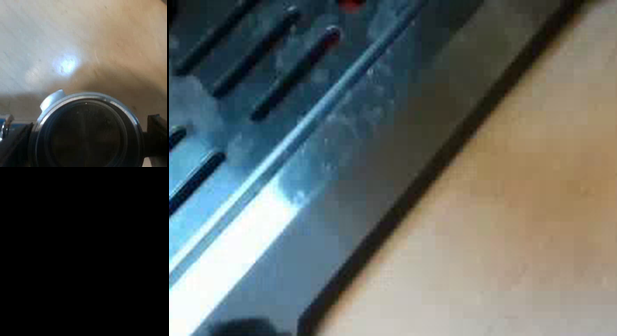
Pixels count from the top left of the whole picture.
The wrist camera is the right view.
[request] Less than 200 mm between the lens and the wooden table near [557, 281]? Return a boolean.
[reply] False
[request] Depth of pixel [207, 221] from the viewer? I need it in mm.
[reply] Judging by eye, pixel [207, 221] is 285 mm from the camera.
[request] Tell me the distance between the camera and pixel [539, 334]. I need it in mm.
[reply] The estimated depth of pixel [539, 334] from the camera is 304 mm.
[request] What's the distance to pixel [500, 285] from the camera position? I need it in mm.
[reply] Along the camera's viewing axis, pixel [500, 285] is 316 mm out.
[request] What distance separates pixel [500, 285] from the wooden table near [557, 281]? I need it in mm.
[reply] Taking depth into account, pixel [500, 285] and the wooden table near [557, 281] are 17 mm apart.
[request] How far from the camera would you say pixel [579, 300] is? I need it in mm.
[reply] The range from the camera to pixel [579, 300] is 306 mm.
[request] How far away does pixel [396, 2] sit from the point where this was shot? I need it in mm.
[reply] Pixel [396, 2] lies at roughly 309 mm from the camera.
